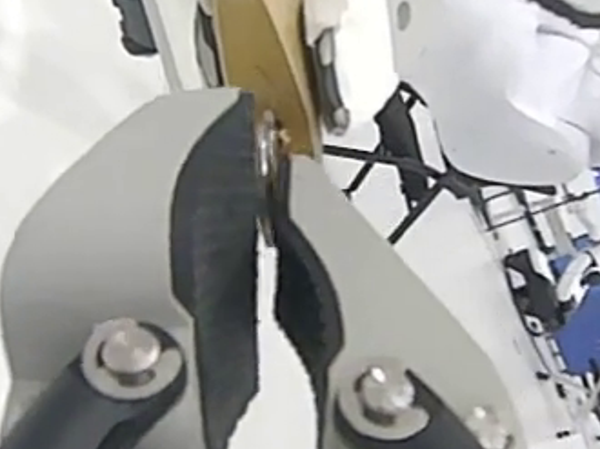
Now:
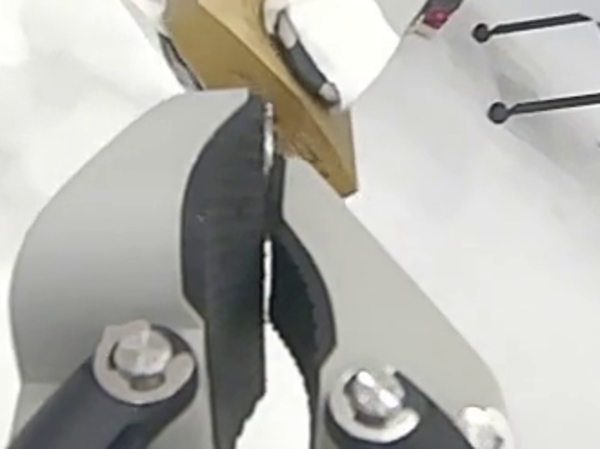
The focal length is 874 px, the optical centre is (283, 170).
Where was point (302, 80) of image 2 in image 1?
[318, 97]
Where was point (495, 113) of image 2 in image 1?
hidden
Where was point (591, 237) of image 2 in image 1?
hidden
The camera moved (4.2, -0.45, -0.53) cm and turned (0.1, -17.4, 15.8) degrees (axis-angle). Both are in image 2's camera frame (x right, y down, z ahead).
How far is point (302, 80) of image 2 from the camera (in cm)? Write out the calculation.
Match in image 1: (318, 97)
Lens distortion: small
Without the rotation = (318, 97) rotated by (-0.1, 17.4, -15.8) degrees = (569, 49)
Disparity in x = 569 − 302 = 267 px
Pixels from centre = 569 − 283 = 286 px
Depth = (focal length × move right − pixels from centre × move ahead) ÷ disparity = (874 × 4.2 − 286 × (-0.53)) ÷ 267 = (3670.8 − (-151.58)) ÷ 267 = 3822.38 ÷ 267 = 14.3 cm
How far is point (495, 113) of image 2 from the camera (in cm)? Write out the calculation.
Match in image 1: hidden, so can't triangulate
Depth by eye ≈ 257.5 cm
